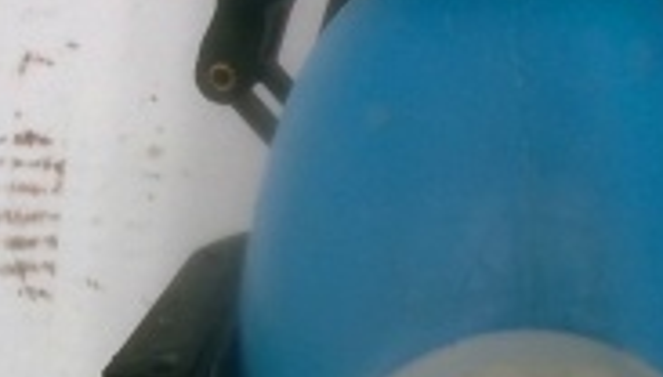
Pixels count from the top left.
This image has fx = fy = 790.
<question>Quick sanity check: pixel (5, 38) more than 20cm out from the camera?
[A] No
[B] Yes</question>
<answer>[B]</answer>
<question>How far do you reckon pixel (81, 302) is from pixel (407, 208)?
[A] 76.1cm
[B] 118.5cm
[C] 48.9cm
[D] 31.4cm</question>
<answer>[D]</answer>
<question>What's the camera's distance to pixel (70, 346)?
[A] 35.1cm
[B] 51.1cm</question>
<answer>[A]</answer>
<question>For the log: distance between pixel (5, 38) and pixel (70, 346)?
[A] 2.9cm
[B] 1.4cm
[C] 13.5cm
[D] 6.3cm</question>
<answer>[C]</answer>
